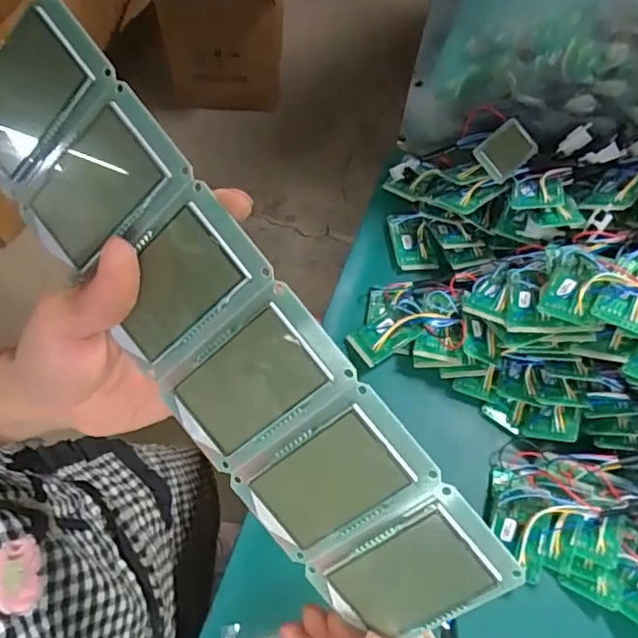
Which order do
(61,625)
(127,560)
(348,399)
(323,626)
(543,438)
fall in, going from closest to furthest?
(348,399) → (323,626) → (61,625) → (127,560) → (543,438)

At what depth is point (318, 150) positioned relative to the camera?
68.44 inches

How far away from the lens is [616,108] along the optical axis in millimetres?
634

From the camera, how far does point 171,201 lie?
0.668 feet

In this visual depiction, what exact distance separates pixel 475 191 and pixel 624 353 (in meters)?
0.233

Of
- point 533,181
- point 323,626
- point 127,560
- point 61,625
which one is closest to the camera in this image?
point 323,626

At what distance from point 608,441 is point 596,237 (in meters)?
0.200

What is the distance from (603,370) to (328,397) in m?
0.434

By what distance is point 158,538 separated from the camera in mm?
531

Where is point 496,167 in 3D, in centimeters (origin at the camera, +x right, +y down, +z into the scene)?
(20.0, -17.1, 61.5)

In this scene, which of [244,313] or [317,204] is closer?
[244,313]

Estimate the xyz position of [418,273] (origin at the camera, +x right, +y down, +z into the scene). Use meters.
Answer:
(0.118, -0.054, 0.645)

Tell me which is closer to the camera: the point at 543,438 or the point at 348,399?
the point at 348,399

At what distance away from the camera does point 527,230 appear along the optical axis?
0.581m

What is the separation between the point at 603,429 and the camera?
1.773 ft

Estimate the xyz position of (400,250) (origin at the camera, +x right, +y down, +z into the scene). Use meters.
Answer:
(0.099, -0.084, 0.664)

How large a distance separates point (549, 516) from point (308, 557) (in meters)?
0.354

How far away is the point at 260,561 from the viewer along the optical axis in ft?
1.617

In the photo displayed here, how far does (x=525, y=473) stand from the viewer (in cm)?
53.3

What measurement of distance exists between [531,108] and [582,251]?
0.235 m

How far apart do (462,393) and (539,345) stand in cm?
9.2

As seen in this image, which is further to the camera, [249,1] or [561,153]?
[249,1]

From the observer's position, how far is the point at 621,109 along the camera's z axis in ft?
2.069
